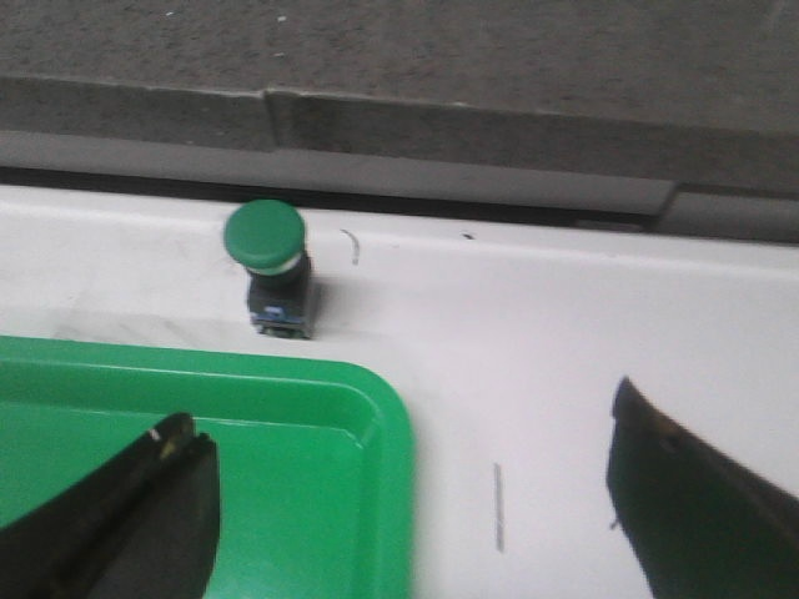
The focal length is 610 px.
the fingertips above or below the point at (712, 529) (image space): above
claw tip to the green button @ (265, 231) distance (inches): 7
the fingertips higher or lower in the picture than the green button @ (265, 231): lower
